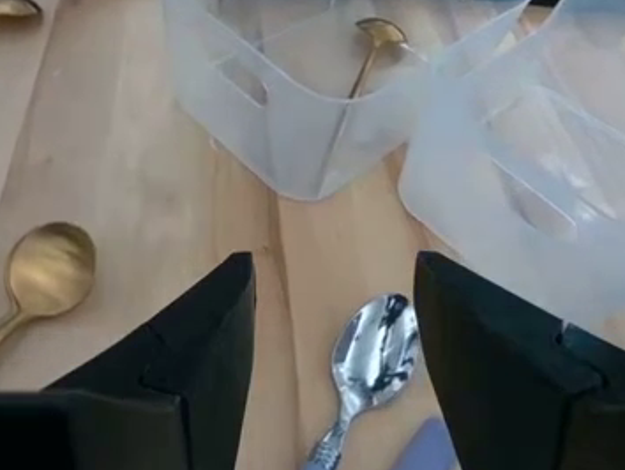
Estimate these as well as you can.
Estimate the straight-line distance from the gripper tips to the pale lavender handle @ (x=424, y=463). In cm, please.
15.7 cm.

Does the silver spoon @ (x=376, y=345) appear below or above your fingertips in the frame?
Below.

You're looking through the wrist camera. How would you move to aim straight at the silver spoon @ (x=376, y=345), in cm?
2.8 cm to the right, 10.2 cm down.

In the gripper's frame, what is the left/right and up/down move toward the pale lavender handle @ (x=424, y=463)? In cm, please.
4.3 cm to the right, 13.1 cm down.

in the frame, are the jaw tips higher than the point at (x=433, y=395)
Yes.

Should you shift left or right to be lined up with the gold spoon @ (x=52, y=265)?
Left.

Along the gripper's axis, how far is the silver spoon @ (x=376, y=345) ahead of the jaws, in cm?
11.2 cm.

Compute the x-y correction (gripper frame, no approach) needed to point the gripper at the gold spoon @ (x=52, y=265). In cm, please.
10.9 cm to the left, 6.3 cm down.

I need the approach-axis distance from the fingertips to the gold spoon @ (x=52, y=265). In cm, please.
11.3 cm.

